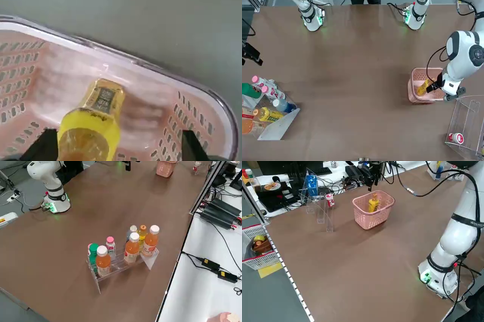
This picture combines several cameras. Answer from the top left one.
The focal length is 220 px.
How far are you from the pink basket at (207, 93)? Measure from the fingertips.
10.0 cm
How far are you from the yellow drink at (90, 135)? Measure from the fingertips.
5.6 cm
